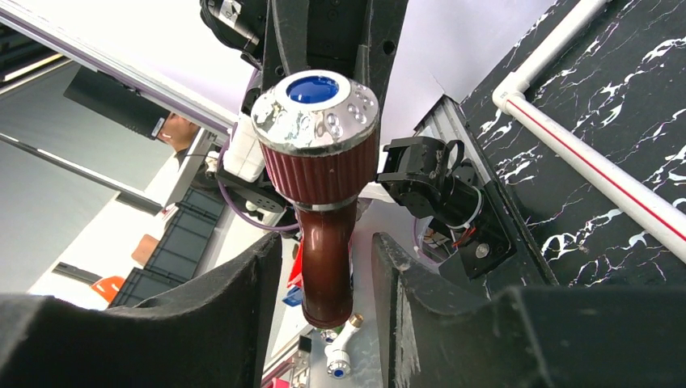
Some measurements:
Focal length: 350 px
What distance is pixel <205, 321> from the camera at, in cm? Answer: Approx. 6.5cm.
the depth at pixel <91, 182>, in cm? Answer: Approx. 268.5cm.
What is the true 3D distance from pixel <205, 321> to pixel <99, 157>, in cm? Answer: Approx. 339.2cm.
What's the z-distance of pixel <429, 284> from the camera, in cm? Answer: Approx. 8.8cm.
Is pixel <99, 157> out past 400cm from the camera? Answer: No.
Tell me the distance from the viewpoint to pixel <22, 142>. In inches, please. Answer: Approx. 102.3in.
